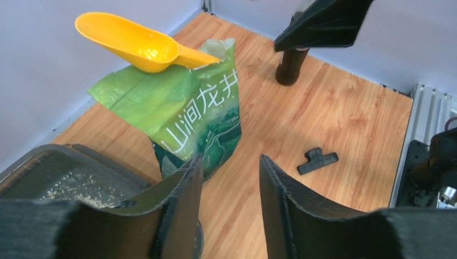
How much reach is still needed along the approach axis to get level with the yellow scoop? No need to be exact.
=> Roughly 208 millimetres
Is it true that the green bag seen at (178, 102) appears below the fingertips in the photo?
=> No
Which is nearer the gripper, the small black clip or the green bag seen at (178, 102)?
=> The green bag
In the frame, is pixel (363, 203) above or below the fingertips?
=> Below
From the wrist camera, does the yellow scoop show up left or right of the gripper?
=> Left
